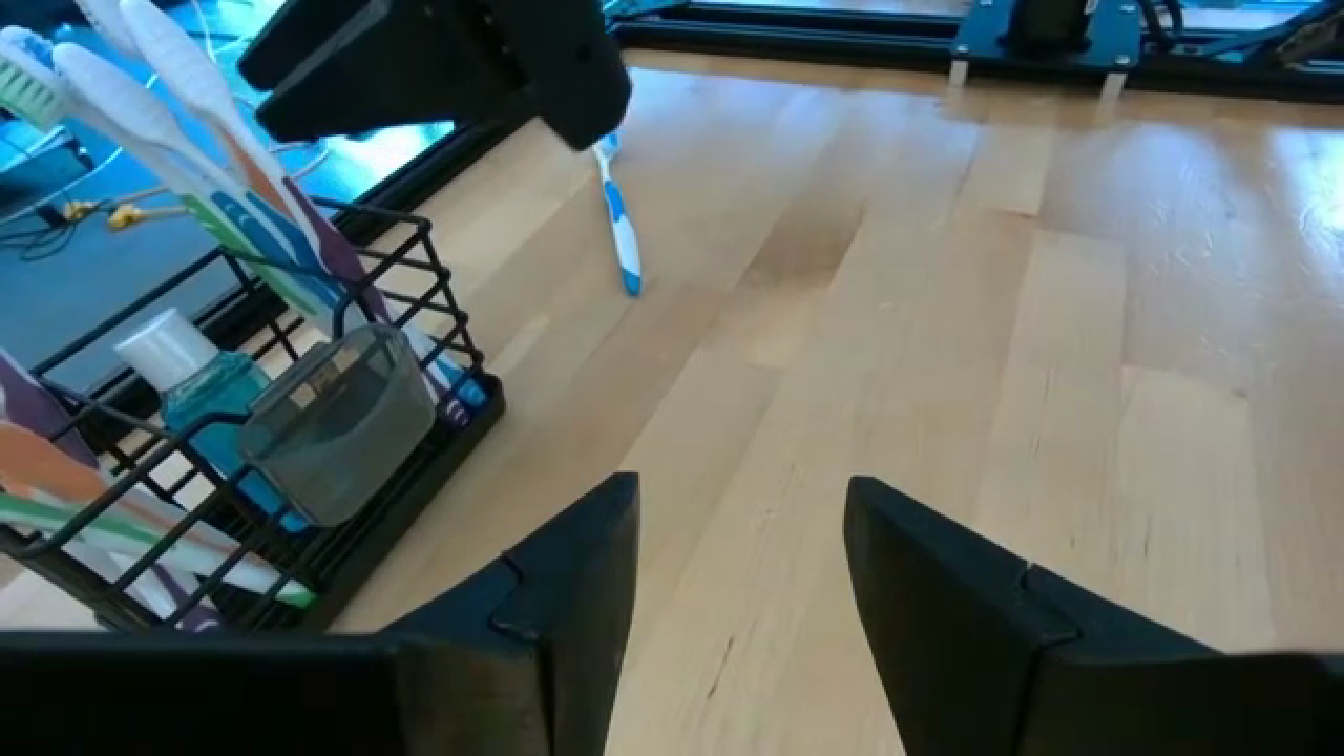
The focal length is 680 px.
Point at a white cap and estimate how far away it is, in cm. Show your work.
Location: (171, 349)
Opposite edges: (142, 374), (192, 323)
Apparent size = sqrt((192 - 142)^2 + (374 - 323)^2) = 71 px
Real size: about 2.3 cm
Distance = focal length * real size / apparent size = 680 * 2.3 / 71 = 22.0 cm
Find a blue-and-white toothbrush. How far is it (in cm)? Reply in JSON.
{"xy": [626, 244], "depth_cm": 39.8}
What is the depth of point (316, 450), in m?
0.21
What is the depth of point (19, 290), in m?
2.14
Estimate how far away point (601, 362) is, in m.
0.34
